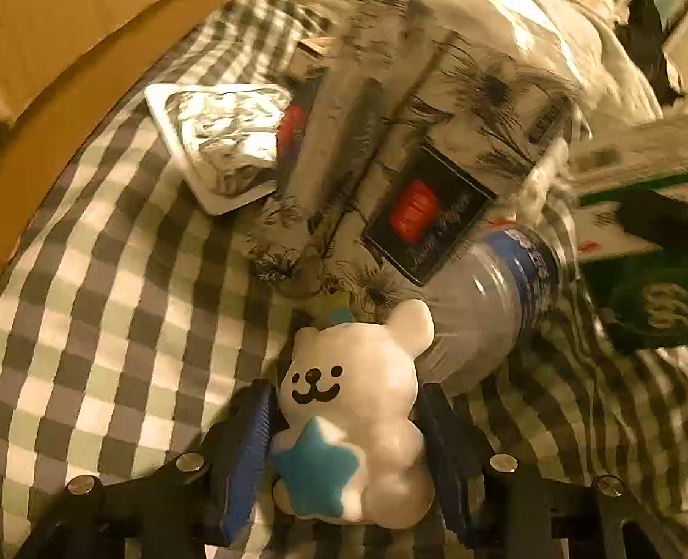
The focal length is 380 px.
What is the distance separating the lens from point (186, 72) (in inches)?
5.95

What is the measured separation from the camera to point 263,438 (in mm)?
90

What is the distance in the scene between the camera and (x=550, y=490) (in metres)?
0.06

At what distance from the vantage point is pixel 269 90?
17.5 cm

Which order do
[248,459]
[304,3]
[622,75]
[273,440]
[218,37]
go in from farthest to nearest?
[622,75]
[304,3]
[218,37]
[273,440]
[248,459]

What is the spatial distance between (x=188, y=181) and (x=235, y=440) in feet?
0.31

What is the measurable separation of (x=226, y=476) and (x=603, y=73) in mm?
524

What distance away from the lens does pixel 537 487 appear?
0.200 ft

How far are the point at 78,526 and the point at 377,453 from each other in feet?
0.23

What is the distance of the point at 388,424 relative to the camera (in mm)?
88

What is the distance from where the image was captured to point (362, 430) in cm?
8.8

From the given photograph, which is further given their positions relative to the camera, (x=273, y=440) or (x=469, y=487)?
(x=273, y=440)

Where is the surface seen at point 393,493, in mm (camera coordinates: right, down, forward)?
(12, 52, 81)

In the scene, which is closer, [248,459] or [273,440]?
[248,459]

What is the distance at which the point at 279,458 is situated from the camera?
0.09 meters

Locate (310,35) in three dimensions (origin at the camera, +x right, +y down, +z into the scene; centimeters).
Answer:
(-2.9, -20.8, 27.0)

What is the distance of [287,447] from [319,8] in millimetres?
358

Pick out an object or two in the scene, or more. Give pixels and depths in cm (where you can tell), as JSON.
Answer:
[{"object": "cardboard box", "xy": [23, 80]}, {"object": "clear plastic bottle", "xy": [493, 299]}, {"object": "white bear toy", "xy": [359, 416], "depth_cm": 8.9}, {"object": "silver foil tray", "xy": [225, 140], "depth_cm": 14.5}, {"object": "dark packet", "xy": [427, 211]}, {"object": "checked cloth", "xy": [73, 318]}]
